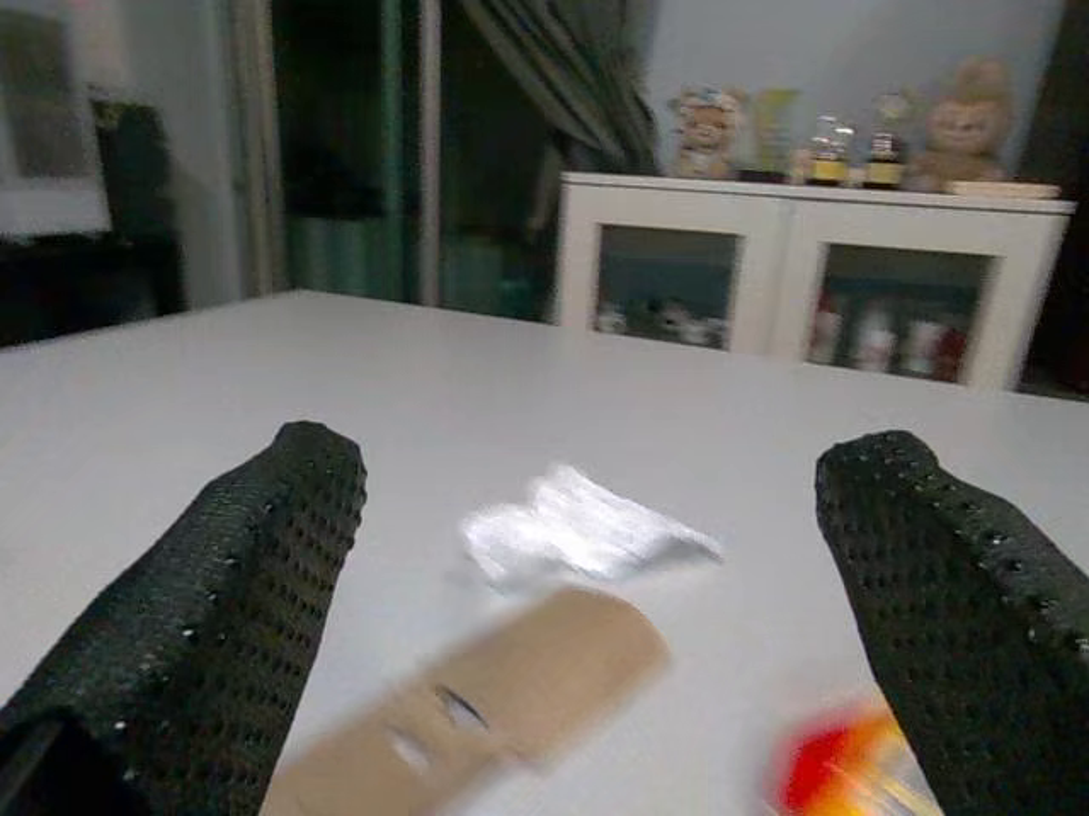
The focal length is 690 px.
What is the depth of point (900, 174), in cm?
115.2
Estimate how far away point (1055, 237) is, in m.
0.896
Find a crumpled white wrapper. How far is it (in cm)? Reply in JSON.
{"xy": [579, 527], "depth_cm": 37.0}
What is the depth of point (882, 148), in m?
1.159
